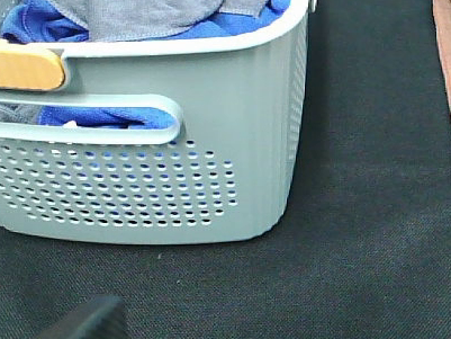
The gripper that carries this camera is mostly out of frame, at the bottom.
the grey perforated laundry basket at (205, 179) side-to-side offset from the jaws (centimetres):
left 6
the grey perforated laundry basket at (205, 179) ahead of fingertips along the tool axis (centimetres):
24
